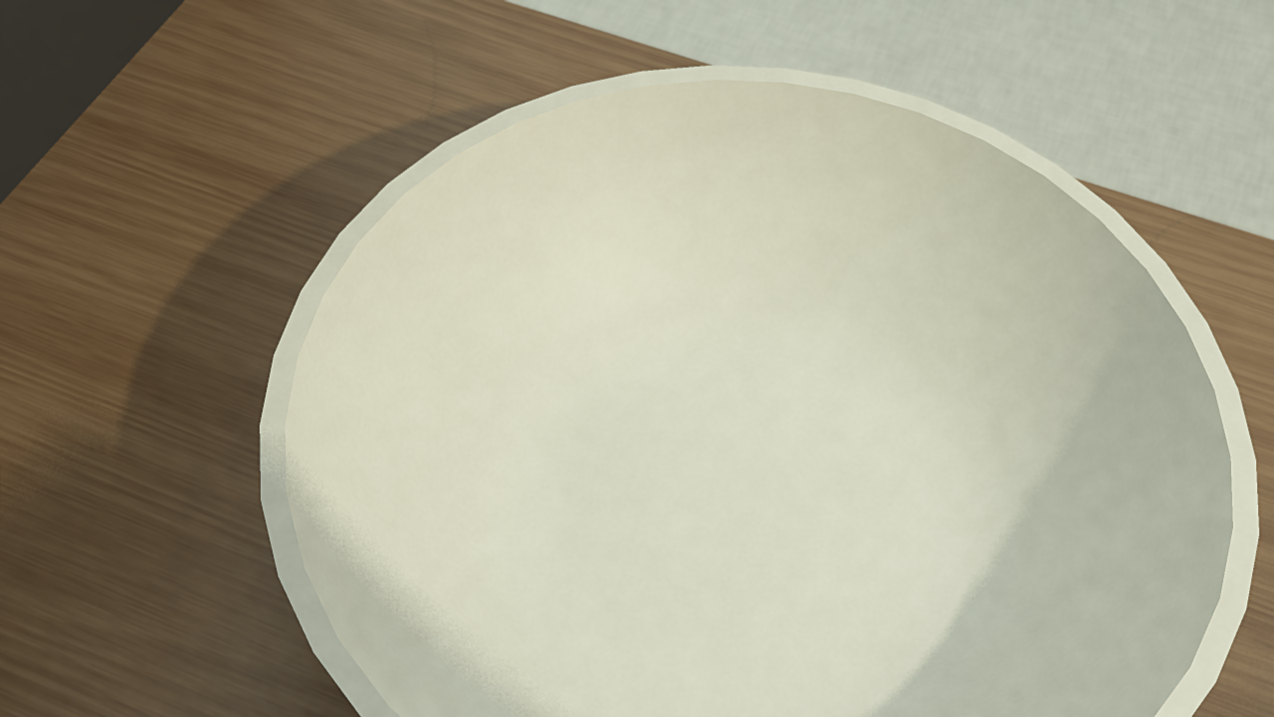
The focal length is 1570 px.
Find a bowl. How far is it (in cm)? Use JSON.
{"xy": [753, 423], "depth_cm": 22.5}
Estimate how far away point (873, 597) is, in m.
0.209
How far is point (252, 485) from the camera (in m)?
0.221
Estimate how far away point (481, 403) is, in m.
0.220
